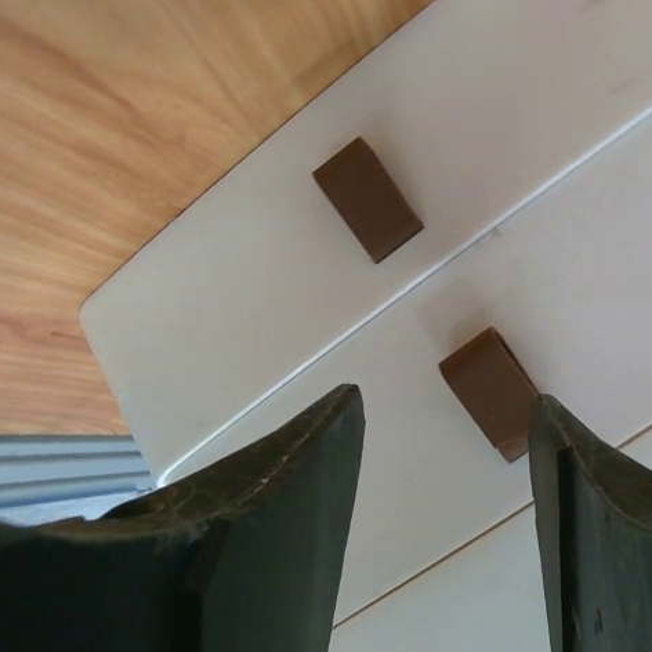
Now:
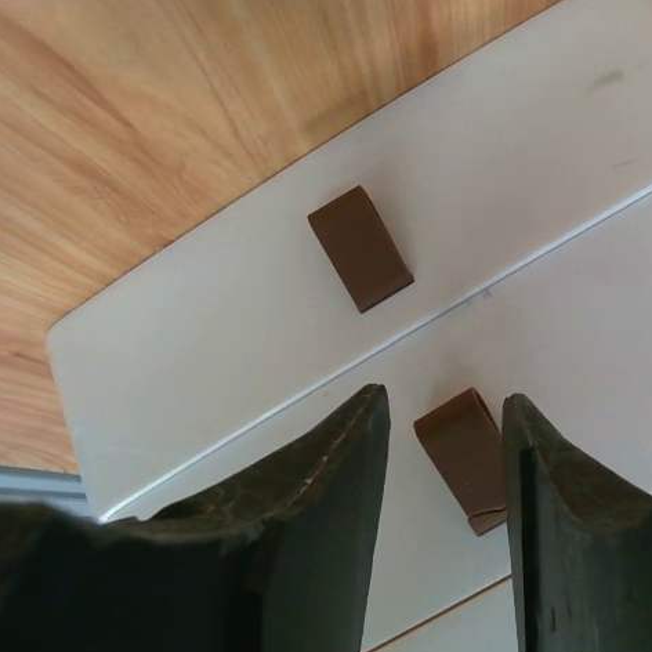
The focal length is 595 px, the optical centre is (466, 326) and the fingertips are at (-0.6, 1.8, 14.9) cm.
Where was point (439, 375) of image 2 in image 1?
[458, 317]
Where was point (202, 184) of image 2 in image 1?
[204, 151]
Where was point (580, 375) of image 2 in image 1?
[593, 304]
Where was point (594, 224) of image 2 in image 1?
[598, 151]
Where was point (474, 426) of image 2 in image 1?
[496, 363]
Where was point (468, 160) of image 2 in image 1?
[465, 99]
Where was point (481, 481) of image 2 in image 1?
[506, 415]
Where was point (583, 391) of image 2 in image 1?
[596, 320]
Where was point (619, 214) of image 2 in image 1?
[622, 139]
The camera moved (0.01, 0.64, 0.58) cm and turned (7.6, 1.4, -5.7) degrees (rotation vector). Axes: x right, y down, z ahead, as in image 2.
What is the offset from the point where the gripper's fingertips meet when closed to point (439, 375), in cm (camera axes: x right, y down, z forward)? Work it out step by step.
Same point in image 1: (458, 317)
Lens distortion: small
With the camera's turn undone = (458, 317) rotated by (-7.6, -1.4, 5.7) degrees = (440, 395)
Shift in y = 395 − 375 = 20 px
Pixels from centre = 395 − 326 = 69 px
Depth = (focal length × move down − pixels from centre × move ahead) / shift = (595 × 0.64 − 69 × 0.58) / 20 = (380.8 − 40.02) / 20 = 340.78 / 20 = 17.0 cm
Right of the camera = (x − centre x) × depth / focal length = (439 − 466) × 17.0 / 595 = -0.8 cm
Down from the camera = (y − centre y) × depth / focal length = (375 − 326) × 17.0 / 595 = 1.4 cm
From the fingertips = (right, down, depth) − fingertips = (-0.8, 1.4, 17.0) − (-0.6, 1.8, 14.9) = (-0.2, -0.4, 2.1) cm
Would closing now pinch that exact spot? no
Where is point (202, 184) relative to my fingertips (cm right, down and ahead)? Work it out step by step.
Same point in image 1: (204, 151)
Lens distortion: small
With the camera's turn undone = (204, 151) rotated by (-7.6, -1.4, 5.7) degrees = (210, 208)
Shift in y = 208 − 184 = 24 px
Pixels from centre = 208 − 326 = -118 px
Depth = (focal length × move down − pixels from centre × move ahead) / shift = (595 × 0.64 − (-118) × 0.58) / 24 = (380.8 − (-68.44)) / 24 = 449.24 / 24 = 18.7 cm
Right of the camera = (x − centre x) × depth / focal length = (202 − 466) × 18.7 / 595 = -8.3 cm
Down from the camera = (y − centre y) × depth / focal length = (184 − 326) × 18.7 / 595 = -4.5 cm
From the fingertips = (right, down, depth) − fingertips = (-8.3, -4.5, 18.7) − (-0.6, 1.8, 14.9) = (-7.7, -6.3, 3.8) cm
Would closing now pinch that exact spot? no
